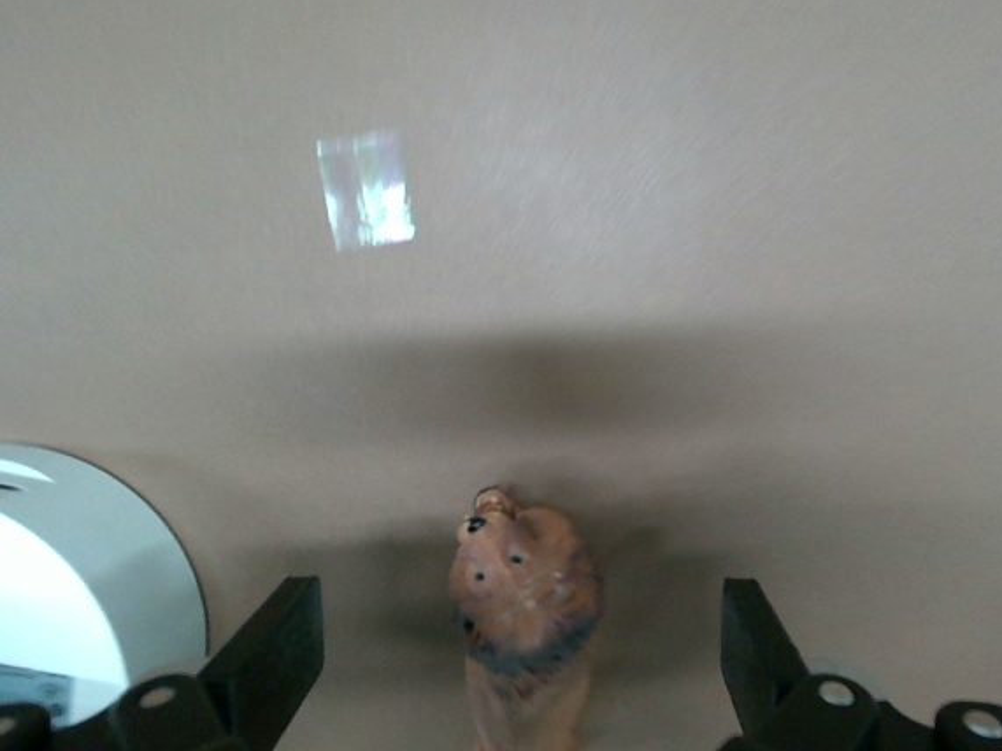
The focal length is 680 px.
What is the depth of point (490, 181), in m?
0.192
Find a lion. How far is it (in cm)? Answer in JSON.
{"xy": [520, 609], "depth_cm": 13.6}
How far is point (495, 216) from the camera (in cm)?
19.3
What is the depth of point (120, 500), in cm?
19.4
